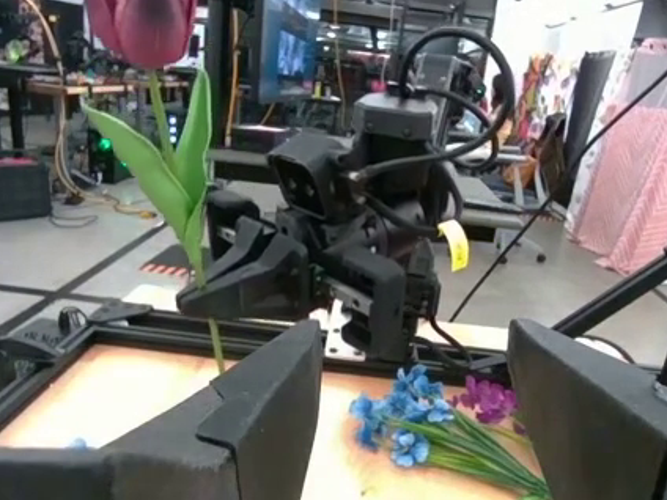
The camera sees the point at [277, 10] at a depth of 1139 mm.
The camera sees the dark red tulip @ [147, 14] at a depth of 250 mm.
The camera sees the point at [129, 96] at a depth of 4963 mm.
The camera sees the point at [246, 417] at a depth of 67 mm.
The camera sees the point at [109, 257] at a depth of 3220 mm.
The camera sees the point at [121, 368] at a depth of 593 mm.
